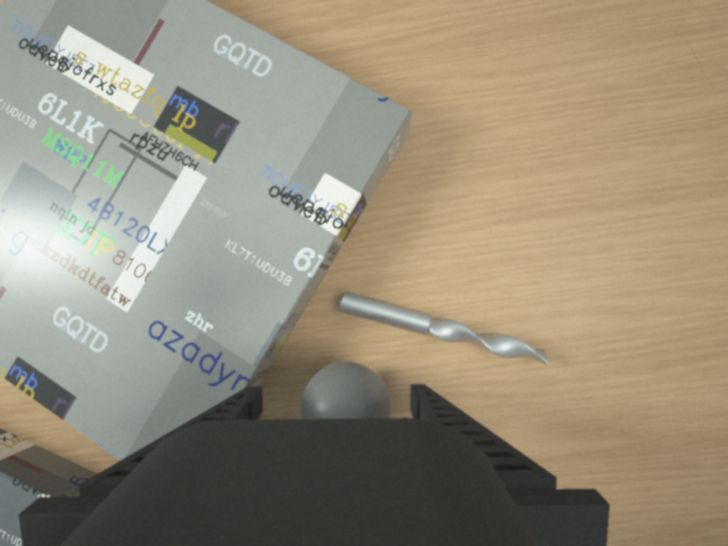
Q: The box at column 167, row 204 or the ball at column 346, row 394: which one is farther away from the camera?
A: That would be the box.
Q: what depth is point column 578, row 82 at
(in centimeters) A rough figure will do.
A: Maybe 17 centimeters.
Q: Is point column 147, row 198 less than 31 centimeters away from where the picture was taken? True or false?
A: true
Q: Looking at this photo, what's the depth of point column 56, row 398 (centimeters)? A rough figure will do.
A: Close to 16 centimeters.
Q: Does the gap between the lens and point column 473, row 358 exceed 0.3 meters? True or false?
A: false
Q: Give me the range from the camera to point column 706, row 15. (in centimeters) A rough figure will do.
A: It's 17 centimeters away.
